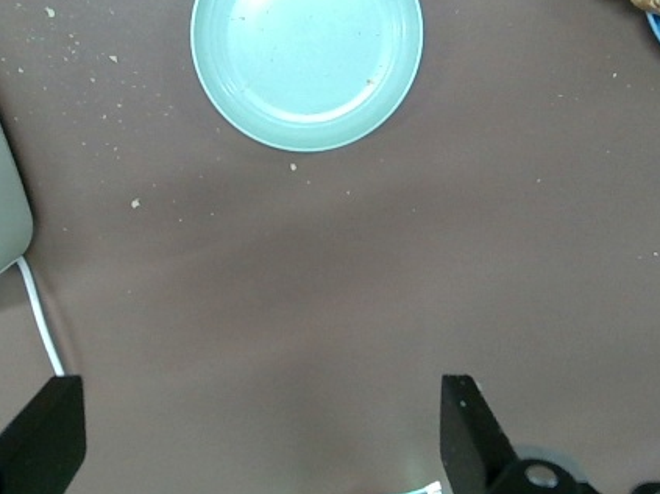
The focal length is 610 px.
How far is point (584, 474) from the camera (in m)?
0.660
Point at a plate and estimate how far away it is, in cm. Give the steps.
Position in the image: (306, 21)
Opposite edges: (192, 34), (422, 34)
Span in the image = 422 - 192 = 230 px
Real span ≈ 19.7 cm
Distance = focal length × real span / span in the image = 610 × 19.7 / 230 = 52.2 cm
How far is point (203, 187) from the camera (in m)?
0.565
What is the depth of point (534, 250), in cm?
59.7
